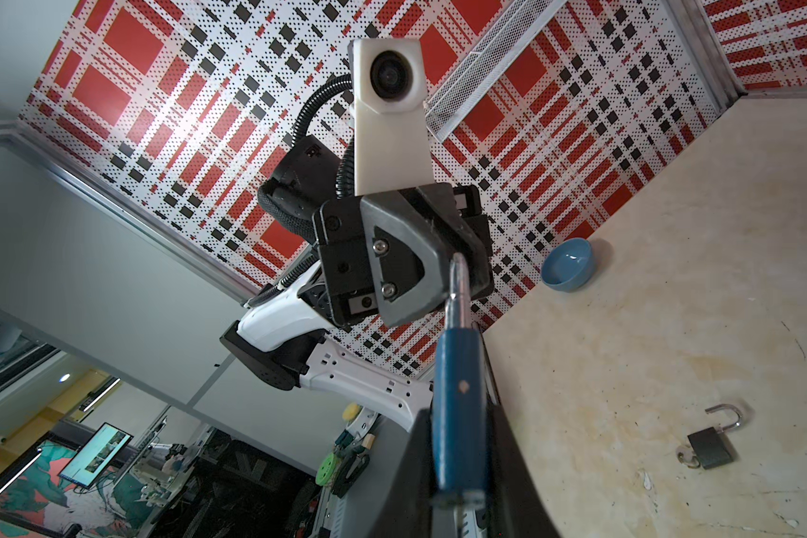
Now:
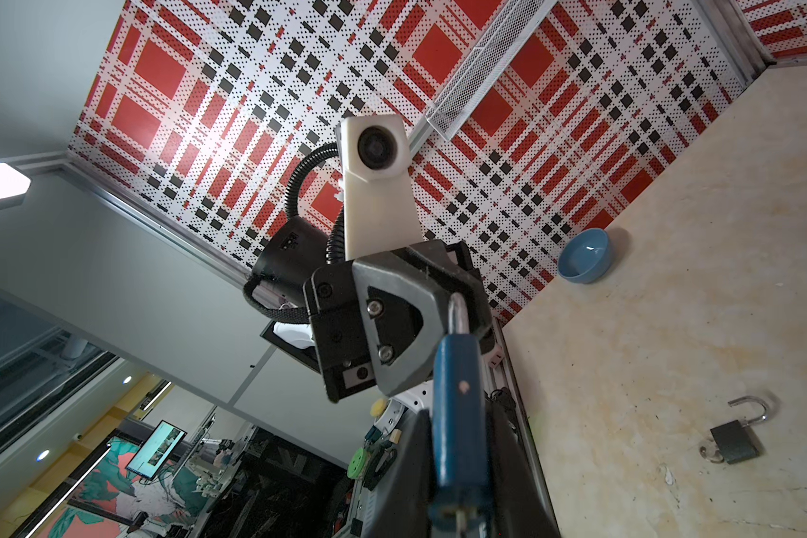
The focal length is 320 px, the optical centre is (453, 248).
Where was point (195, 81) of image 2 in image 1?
[173, 58]
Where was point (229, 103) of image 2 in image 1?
[209, 84]
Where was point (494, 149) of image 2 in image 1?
[483, 154]
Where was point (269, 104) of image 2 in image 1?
[253, 89]
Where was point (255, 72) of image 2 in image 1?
[241, 55]
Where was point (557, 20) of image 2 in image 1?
[551, 34]
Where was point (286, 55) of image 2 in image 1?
[275, 41]
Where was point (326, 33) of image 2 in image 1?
[319, 22]
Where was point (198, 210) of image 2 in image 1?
[167, 196]
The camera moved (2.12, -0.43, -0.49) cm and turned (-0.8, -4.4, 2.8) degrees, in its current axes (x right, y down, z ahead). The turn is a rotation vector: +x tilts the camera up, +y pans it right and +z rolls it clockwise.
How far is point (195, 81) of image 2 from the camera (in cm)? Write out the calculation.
In image 1: (173, 58)
Lens distortion: small, but non-square pixels can throw off triangulation
Depth ≈ 60.5 cm
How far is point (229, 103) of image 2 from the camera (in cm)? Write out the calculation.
In image 1: (209, 84)
Lens distortion: small, but non-square pixels can throw off triangulation
Depth ≈ 62.1 cm
